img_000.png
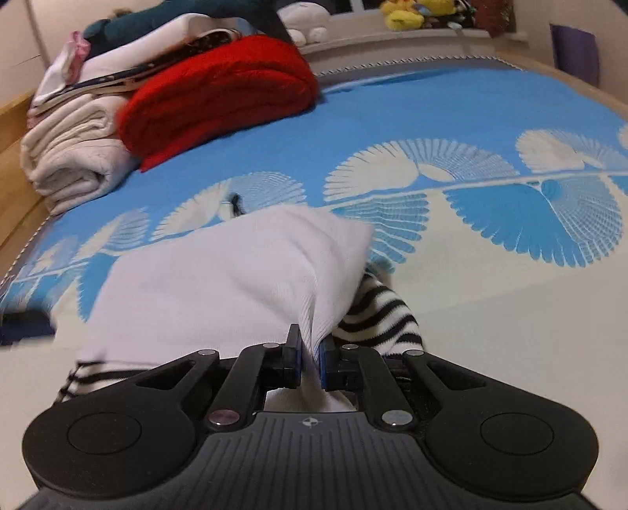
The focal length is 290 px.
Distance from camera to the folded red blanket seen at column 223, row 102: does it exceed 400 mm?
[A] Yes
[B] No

[A] Yes

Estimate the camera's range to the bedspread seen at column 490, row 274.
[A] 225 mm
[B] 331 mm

[A] 225 mm

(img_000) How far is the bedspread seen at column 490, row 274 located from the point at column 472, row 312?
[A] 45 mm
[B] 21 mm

[A] 45 mm

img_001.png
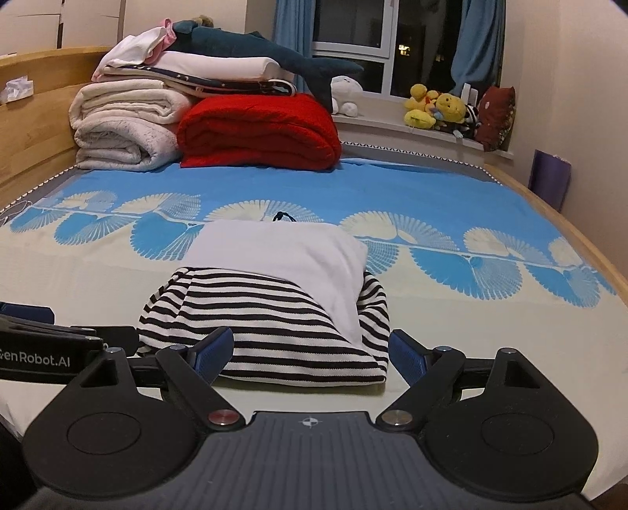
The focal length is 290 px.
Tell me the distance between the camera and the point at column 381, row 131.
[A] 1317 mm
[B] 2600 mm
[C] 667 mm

[A] 1317 mm

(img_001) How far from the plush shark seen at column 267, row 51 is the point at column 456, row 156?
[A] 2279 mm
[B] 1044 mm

[B] 1044 mm

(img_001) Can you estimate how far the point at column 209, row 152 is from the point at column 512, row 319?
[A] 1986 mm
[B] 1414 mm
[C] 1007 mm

[C] 1007 mm

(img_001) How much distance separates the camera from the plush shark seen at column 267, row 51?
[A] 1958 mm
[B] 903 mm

[B] 903 mm

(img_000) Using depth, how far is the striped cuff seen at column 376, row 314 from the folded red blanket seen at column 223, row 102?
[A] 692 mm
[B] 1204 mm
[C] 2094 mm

[A] 692 mm

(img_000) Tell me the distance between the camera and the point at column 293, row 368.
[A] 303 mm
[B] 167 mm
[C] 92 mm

[C] 92 mm

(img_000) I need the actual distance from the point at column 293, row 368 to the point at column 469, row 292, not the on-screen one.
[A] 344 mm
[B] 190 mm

[B] 190 mm

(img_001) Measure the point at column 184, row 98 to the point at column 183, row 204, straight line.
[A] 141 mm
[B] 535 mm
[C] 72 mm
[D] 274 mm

[B] 535 mm

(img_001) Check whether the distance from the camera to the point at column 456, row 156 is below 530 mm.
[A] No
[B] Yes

[A] No

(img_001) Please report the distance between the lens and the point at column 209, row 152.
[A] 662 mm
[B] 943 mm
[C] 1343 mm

[B] 943 mm

